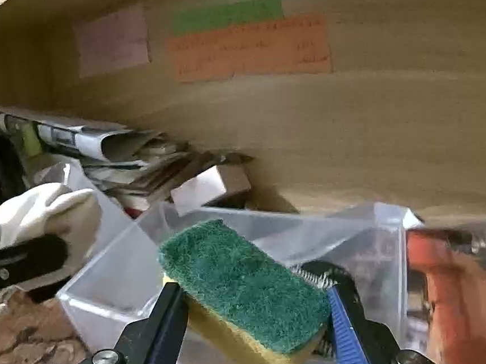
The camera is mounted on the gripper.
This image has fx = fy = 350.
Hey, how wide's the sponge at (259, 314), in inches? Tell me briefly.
Side to side, the width of the sponge at (259, 314) is about 1.5 in.

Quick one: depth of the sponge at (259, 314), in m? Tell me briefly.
In camera coordinates, the sponge at (259, 314) has a depth of 0.109 m.

